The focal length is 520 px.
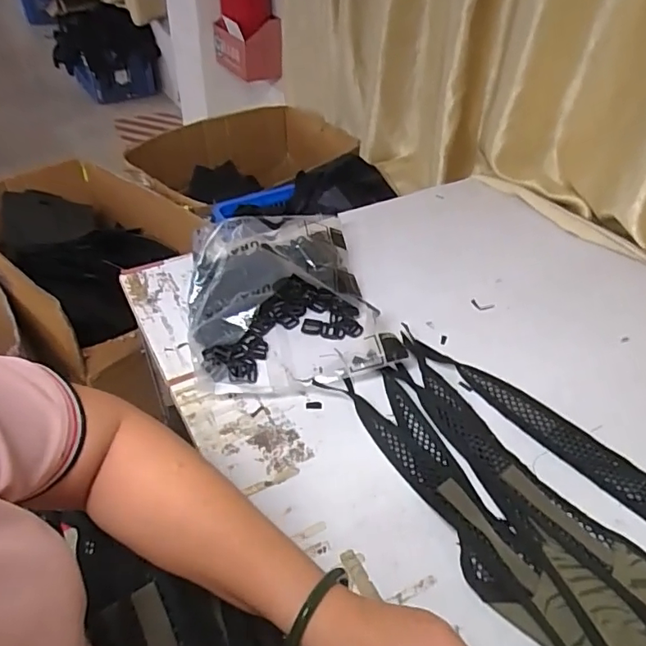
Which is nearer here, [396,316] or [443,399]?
[443,399]

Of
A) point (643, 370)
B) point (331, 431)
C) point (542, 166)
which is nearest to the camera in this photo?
point (331, 431)

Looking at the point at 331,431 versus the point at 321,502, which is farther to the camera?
the point at 331,431

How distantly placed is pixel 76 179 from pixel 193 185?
411mm

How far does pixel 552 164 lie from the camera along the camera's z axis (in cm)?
104.1

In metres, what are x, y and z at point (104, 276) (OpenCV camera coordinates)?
(-0.551, -0.117, 1.307)

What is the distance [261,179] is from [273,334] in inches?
55.83

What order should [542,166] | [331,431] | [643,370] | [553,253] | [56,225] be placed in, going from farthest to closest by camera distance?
1. [56,225]
2. [542,166]
3. [553,253]
4. [643,370]
5. [331,431]

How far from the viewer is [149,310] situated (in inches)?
29.48

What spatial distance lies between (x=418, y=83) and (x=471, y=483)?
1.103 m

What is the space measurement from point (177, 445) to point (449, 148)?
3.521 ft

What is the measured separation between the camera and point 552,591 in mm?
466

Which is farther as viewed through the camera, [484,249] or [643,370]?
[484,249]

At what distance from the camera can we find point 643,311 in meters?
0.768

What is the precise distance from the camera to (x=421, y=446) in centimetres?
59.0

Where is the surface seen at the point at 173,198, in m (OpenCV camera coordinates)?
(-0.364, -0.302, 1.259)

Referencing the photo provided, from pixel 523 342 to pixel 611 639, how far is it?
38.4 centimetres

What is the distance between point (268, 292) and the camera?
0.661 metres

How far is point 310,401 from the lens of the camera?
2.108 ft

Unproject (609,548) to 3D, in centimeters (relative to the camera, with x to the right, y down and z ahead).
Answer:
(27.9, 21.9, 50.4)

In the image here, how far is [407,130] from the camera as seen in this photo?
1.386 metres

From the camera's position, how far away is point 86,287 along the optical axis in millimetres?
1302

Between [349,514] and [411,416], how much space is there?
145 millimetres
